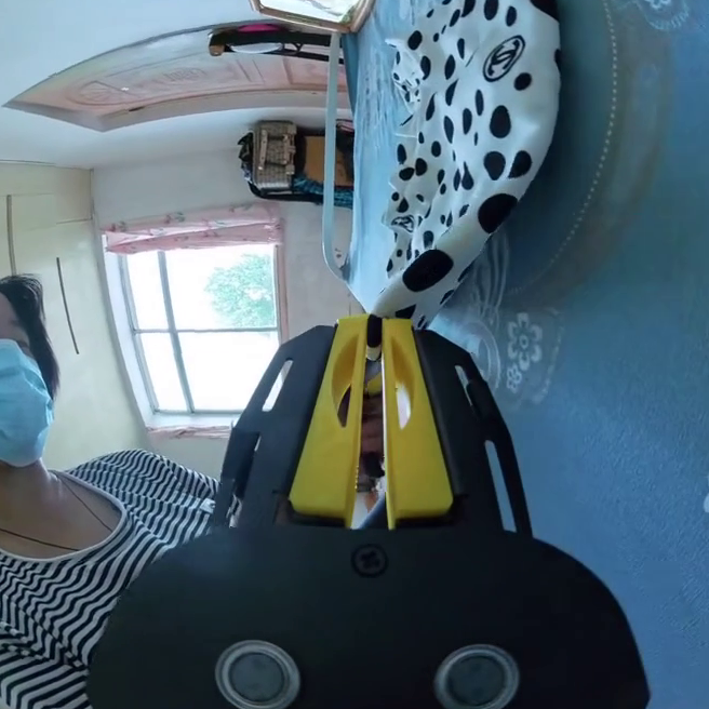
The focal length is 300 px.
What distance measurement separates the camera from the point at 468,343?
0.295 metres

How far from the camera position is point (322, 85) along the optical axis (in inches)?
62.80

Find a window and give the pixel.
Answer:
[201,329]

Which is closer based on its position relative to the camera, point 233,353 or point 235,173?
point 235,173

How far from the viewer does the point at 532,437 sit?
199mm

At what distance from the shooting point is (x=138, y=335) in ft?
12.954

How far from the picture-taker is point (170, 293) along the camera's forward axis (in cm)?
370.7

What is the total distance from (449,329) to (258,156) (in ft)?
8.467

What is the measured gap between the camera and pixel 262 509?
60 millimetres

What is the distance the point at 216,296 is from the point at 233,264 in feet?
1.751

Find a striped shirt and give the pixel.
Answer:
(42, 598)

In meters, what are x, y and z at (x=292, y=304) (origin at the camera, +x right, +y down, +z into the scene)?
(-0.796, -0.633, 3.763)

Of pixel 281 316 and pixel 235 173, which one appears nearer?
pixel 235 173

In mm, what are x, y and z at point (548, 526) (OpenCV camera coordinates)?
(135, 127, 170)

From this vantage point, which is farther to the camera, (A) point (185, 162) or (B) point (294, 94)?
(A) point (185, 162)

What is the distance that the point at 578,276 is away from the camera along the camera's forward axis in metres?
0.149

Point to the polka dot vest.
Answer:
[471,124]

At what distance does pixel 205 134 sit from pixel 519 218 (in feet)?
10.501

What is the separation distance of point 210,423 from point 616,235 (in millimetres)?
5253

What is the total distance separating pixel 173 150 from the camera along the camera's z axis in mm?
2521
